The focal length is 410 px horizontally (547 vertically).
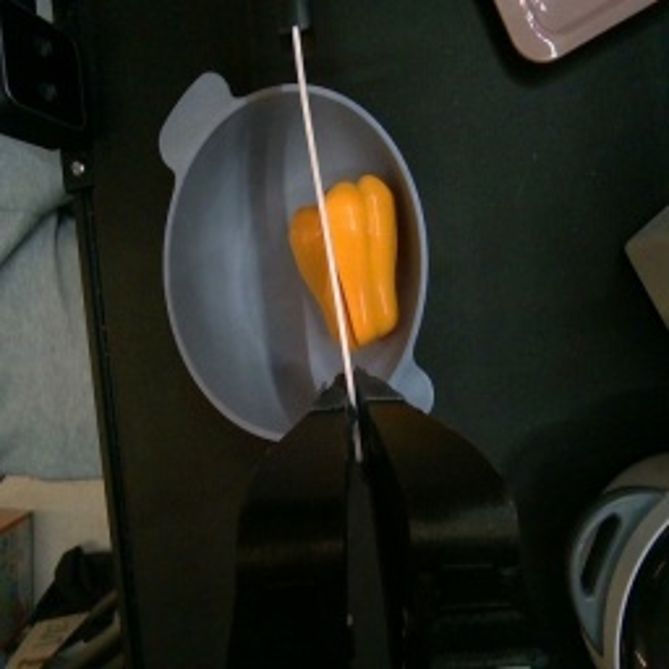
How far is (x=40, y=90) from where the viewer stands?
0.204 metres

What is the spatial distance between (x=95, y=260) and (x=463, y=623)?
0.251 m

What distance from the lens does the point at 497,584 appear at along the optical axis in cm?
7.1

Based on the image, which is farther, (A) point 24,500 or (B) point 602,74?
(A) point 24,500

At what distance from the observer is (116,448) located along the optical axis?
24.6 centimetres

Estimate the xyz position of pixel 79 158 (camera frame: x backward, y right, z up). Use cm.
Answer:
(-23.9, -15.1, 7.7)

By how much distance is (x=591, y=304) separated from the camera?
0.669 ft

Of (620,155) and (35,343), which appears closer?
(620,155)

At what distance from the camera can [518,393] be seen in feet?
0.687

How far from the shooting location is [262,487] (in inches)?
3.05

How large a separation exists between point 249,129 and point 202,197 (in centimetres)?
3.1

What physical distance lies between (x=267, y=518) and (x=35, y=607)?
4.451 feet

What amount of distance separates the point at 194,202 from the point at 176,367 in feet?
0.279

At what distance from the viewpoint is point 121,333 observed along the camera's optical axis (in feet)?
0.795

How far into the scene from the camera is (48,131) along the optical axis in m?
0.215

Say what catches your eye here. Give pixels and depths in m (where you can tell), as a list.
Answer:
- yellow-orange squash [354,254]: 0.171 m
- thin white blade [320,184]
- pale grey bowl [231,262]: 0.212 m

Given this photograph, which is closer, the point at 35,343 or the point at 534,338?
the point at 534,338

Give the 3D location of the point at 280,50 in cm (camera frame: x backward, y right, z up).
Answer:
(-22.2, -3.0, 11.5)
